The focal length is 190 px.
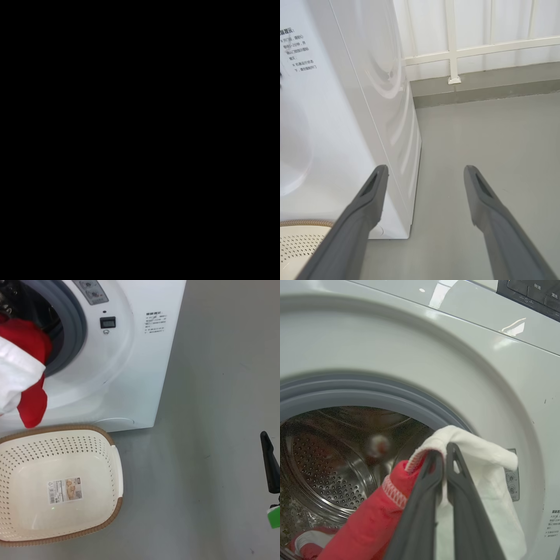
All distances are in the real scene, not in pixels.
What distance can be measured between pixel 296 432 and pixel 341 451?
12.8cm

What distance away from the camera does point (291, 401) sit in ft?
0.634

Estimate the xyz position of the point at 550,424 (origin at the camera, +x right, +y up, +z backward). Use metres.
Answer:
(0.163, -0.006, -0.216)

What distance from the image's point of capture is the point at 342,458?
578 millimetres

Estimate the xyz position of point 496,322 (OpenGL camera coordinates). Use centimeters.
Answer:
(7.7, 10.0, -18.7)

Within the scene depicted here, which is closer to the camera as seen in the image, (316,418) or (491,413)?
(491,413)

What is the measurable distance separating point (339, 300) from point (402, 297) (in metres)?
0.051

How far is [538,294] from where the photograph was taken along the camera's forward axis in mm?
190

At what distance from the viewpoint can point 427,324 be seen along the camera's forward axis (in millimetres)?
181

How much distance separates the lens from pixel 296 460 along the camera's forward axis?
0.570 meters

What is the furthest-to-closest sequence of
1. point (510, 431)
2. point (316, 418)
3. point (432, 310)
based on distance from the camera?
point (316, 418)
point (510, 431)
point (432, 310)

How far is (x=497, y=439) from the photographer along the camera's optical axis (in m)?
0.229

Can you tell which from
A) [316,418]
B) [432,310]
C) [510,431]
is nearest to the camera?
[432,310]

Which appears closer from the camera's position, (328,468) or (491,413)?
(491,413)

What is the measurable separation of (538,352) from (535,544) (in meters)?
0.268

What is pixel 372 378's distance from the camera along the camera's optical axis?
0.202m

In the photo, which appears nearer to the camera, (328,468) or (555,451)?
(555,451)

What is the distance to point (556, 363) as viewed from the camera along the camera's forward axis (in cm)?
20.4

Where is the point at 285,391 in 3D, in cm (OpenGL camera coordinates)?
(-12.3, 2.6, -19.2)

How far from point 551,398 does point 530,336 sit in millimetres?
79

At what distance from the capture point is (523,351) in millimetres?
196

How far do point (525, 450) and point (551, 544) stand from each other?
162mm

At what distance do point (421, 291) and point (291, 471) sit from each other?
0.584 m
